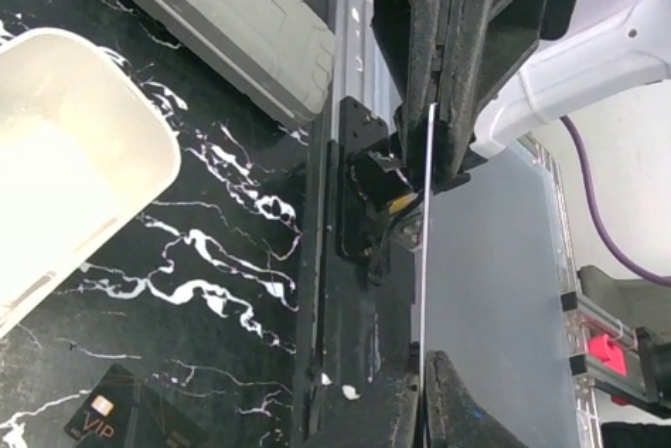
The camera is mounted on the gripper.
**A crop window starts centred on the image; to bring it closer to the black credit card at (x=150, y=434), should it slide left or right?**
Left.

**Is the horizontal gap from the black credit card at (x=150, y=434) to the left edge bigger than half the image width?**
No.

